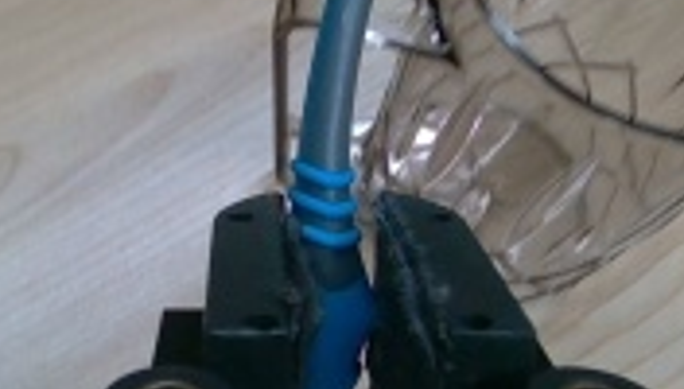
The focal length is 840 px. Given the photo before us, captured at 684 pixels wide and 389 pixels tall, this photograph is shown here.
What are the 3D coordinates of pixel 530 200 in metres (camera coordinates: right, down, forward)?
(0.037, 0.001, 0.174)

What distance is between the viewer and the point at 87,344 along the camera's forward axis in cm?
20.7

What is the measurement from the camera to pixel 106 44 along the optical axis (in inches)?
9.72

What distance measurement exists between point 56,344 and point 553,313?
0.134 m

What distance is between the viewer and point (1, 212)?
21.8 cm

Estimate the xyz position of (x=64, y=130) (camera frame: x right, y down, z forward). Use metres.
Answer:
(-0.079, -0.018, 0.232)

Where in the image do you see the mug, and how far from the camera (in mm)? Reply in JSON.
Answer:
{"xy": [631, 44], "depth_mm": 215}

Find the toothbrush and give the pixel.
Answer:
(328, 235)

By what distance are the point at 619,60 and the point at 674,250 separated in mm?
66

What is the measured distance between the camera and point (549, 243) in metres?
0.190

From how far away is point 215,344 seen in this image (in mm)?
73

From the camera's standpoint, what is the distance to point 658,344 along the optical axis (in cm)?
24.1

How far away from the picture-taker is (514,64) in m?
0.145

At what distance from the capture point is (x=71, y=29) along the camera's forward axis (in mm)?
247

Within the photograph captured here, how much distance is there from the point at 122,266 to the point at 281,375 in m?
0.153
